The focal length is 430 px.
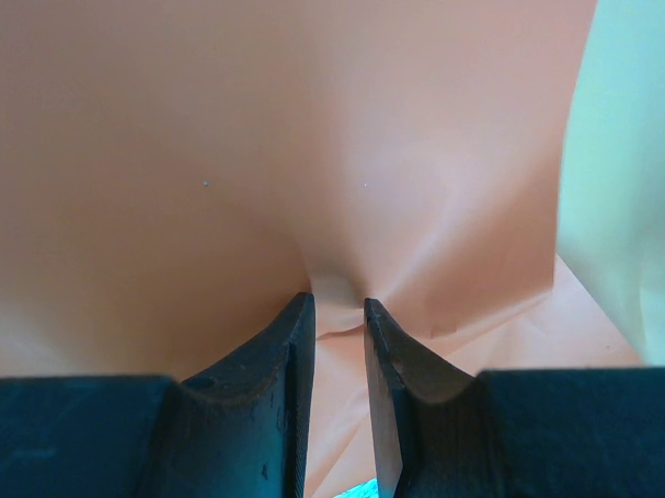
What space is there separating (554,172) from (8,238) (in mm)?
193

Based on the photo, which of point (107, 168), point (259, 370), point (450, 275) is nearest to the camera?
point (259, 370)

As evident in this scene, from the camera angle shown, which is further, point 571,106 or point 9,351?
point 571,106

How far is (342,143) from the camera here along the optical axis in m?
0.137

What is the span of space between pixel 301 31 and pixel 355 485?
20.9cm

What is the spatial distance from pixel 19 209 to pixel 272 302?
0.077m

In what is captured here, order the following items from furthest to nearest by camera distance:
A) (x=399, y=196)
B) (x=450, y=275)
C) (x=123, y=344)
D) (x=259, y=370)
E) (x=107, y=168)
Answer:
(x=450, y=275), (x=399, y=196), (x=123, y=344), (x=107, y=168), (x=259, y=370)

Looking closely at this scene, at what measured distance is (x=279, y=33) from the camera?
117 millimetres

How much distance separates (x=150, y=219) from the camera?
12.1cm

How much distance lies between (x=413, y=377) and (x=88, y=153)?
0.096m

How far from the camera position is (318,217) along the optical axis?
14.3cm

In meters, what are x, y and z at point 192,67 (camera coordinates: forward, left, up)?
(0.111, 0.036, 0.047)

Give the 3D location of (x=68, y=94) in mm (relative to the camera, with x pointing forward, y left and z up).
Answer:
(102, 63, 37)

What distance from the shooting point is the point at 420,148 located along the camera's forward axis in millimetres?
149

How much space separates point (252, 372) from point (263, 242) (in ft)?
0.206

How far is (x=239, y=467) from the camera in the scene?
2.12 inches

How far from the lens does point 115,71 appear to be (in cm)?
10.4

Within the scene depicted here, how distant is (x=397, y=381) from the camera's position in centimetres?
7.5

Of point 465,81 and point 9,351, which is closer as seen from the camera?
point 9,351

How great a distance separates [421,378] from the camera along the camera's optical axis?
7.7 cm

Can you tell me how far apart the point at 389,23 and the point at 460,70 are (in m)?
0.032

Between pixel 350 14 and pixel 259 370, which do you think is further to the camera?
pixel 350 14

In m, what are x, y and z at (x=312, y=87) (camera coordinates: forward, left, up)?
(0.127, 0.006, 0.048)
